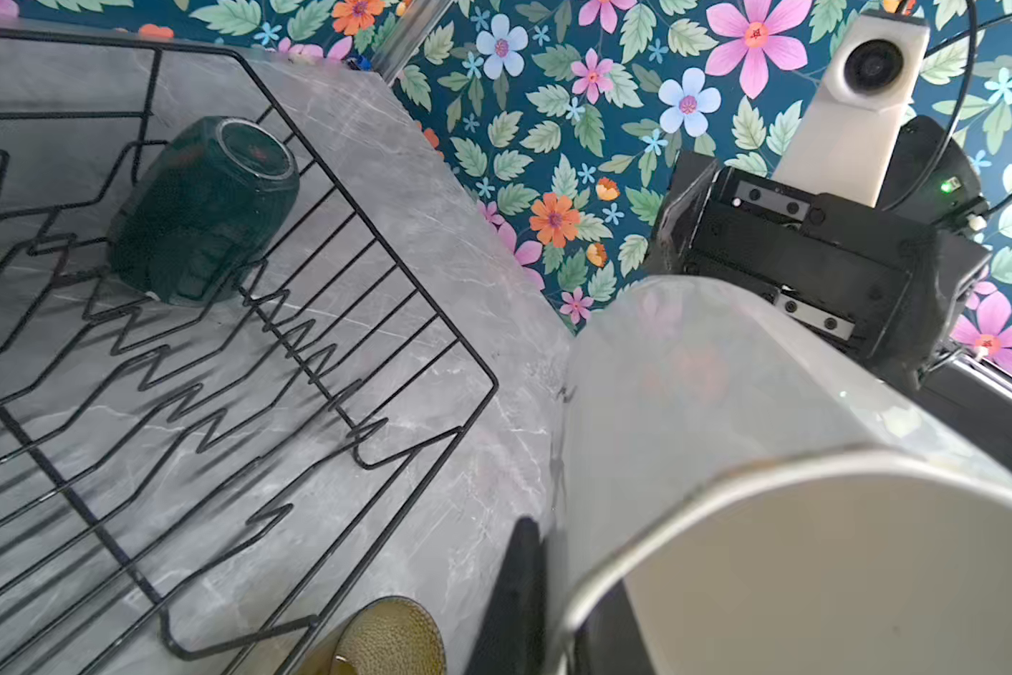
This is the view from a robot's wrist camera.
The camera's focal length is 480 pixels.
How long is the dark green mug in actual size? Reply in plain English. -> Best guess, 13.2 cm.
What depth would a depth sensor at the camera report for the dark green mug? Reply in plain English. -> Somewhere near 29.6 cm.
